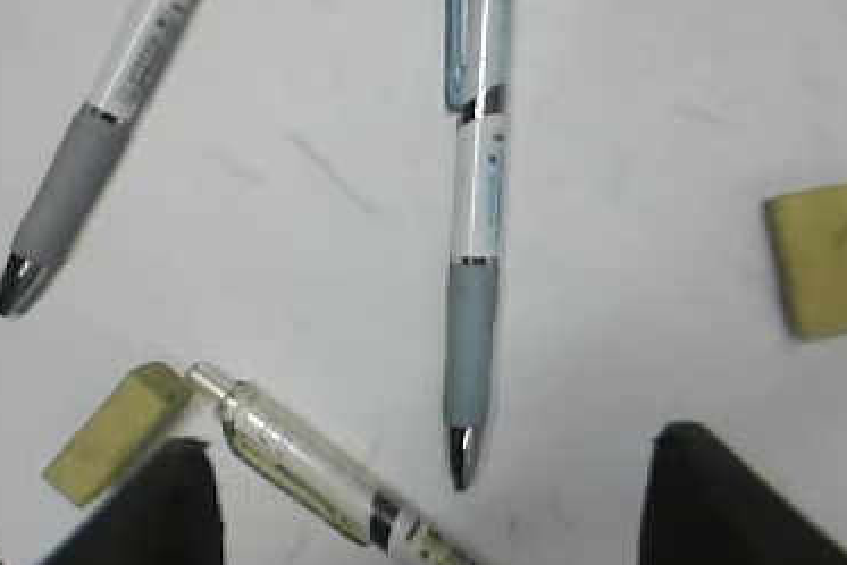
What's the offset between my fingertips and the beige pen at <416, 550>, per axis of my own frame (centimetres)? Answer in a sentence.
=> Go 0.2cm left, 9.2cm down and 11.1cm forward.
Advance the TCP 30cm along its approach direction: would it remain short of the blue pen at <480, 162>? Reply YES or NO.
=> NO
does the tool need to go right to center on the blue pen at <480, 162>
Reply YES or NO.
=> YES
